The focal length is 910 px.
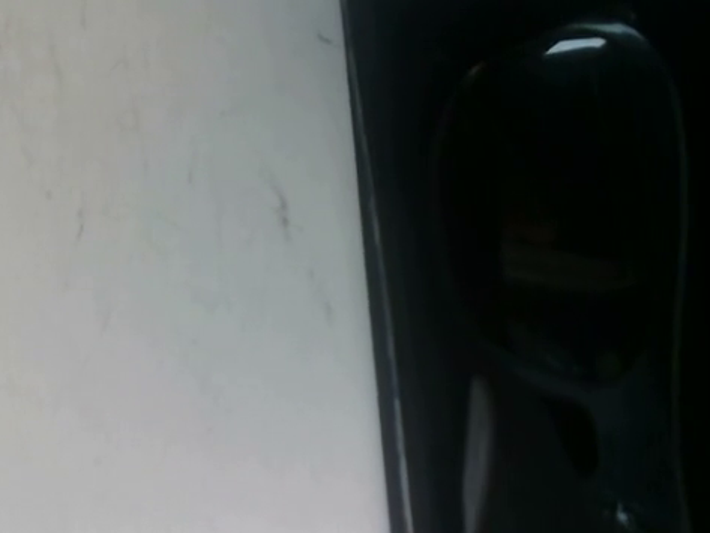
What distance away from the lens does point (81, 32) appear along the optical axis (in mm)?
188

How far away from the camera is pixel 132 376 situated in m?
0.192

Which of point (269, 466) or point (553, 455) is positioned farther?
point (269, 466)

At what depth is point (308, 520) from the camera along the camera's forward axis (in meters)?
0.192

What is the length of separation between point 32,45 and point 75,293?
5.3 centimetres

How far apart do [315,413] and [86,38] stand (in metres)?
0.092

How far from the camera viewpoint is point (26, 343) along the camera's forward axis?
192 mm

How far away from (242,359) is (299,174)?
0.040m

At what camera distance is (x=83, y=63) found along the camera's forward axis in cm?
18.8

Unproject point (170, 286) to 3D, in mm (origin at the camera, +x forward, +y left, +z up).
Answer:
(190, 39, -4)

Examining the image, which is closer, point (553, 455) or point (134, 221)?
point (553, 455)

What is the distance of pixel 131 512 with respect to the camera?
195 mm

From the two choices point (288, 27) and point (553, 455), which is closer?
point (553, 455)

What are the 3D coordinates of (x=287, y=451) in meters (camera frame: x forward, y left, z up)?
(0.192, 0.014, -0.039)

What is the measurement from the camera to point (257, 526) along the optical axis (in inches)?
7.58

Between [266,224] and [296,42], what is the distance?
0.123ft

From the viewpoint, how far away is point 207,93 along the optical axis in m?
0.187

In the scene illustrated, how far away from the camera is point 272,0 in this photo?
185mm

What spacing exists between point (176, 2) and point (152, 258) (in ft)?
0.174

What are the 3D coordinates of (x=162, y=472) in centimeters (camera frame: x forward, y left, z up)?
(19.3, 4.1, -4.4)

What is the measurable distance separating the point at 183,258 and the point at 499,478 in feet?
0.366
